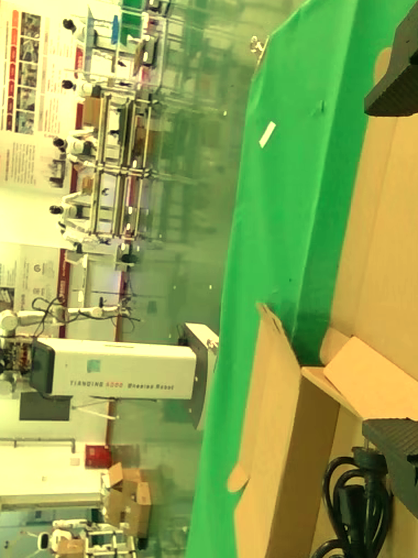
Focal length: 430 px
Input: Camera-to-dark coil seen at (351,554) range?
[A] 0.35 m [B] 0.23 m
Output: A
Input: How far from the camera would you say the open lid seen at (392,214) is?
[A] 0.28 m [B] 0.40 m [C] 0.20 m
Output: B
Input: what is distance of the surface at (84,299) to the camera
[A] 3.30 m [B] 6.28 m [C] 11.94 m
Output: B
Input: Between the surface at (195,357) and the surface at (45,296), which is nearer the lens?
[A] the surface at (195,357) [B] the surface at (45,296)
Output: A
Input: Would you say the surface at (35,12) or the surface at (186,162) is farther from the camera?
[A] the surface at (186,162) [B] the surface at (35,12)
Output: B
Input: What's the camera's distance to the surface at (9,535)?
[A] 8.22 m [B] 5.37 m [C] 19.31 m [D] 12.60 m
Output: B
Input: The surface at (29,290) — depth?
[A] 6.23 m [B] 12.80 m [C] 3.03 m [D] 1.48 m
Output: A
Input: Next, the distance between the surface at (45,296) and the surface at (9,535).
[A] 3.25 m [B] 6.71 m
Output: A
